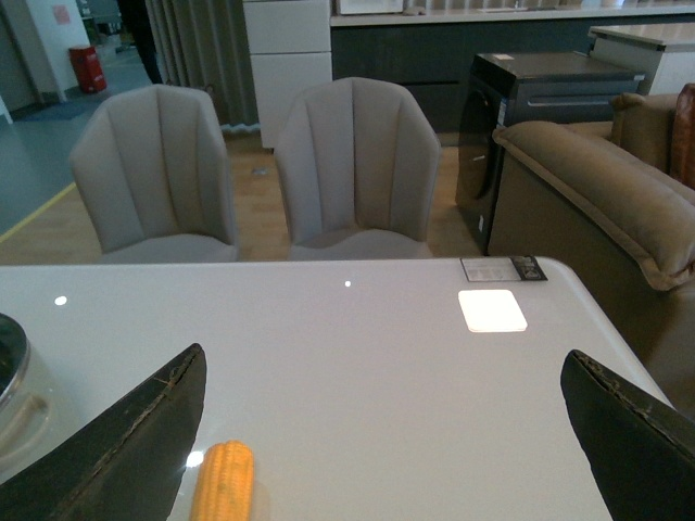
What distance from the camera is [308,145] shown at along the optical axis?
125.2 cm

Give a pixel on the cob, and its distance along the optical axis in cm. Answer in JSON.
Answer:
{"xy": [223, 482], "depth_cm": 38.2}

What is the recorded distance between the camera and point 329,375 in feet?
1.899

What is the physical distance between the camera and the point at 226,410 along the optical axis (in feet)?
1.719

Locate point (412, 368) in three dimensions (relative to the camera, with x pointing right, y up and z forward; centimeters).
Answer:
(8.7, -14.0, 58.8)

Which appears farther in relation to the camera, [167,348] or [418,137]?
[418,137]

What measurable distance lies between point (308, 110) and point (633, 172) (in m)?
0.898

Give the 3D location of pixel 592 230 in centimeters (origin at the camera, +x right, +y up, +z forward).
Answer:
(70.1, 10.0, 123.1)

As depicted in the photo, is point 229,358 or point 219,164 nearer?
point 229,358

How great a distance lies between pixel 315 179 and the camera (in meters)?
1.319

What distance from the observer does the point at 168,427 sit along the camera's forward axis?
82 mm

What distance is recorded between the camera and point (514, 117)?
181.6cm

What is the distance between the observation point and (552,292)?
73.0cm

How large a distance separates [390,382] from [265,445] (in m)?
0.178

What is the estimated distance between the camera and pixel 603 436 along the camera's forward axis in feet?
0.281

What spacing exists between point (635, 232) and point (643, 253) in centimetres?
6.1

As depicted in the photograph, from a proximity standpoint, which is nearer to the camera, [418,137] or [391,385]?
[391,385]

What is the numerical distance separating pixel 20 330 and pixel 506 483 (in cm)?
52.1
